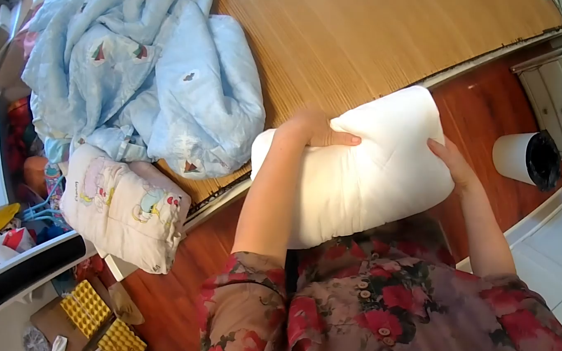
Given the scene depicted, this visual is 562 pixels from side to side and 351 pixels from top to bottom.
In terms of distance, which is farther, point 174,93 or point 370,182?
point 174,93

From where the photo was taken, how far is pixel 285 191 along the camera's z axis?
34.0 centimetres

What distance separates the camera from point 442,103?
90.2cm

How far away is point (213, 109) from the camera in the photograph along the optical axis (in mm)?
472

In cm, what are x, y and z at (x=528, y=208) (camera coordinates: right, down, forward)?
(128.7, 11.7, 84.3)

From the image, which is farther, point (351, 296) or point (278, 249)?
point (278, 249)

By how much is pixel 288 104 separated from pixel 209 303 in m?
0.48

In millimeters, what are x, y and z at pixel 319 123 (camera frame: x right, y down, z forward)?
(61, -87, 410)

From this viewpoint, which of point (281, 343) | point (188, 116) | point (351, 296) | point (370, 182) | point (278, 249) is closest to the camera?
point (281, 343)

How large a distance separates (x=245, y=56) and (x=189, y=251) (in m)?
1.00

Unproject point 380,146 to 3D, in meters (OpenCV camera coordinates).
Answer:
(0.153, -0.048, 0.373)

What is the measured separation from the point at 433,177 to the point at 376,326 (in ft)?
0.89

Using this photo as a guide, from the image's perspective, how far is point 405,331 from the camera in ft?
0.63

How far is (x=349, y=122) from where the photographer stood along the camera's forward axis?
41.8 centimetres

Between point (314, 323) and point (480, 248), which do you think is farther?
point (480, 248)

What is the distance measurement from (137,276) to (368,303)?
1476mm

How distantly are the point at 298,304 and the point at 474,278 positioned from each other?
0.22 meters

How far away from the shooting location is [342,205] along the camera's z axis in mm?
394

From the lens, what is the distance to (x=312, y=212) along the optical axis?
1.294 feet

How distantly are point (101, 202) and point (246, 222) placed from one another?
1.477ft

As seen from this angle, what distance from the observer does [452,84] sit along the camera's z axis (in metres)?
0.88

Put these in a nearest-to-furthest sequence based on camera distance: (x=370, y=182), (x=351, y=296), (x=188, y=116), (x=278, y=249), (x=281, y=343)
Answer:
1. (x=281, y=343)
2. (x=351, y=296)
3. (x=278, y=249)
4. (x=370, y=182)
5. (x=188, y=116)

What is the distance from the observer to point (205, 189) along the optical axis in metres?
0.66
